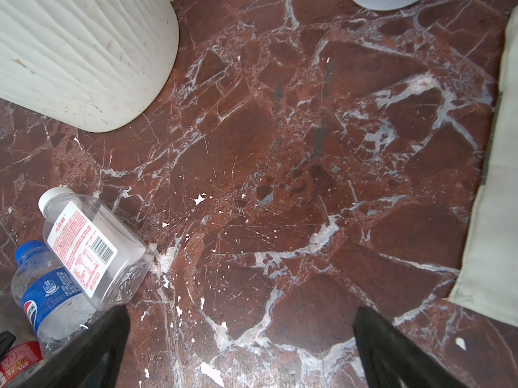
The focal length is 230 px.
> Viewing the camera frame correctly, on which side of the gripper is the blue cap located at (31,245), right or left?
left
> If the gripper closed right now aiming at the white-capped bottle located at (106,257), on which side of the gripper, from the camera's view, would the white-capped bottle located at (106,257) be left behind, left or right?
left
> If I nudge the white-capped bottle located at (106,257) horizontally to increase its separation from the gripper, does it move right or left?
left
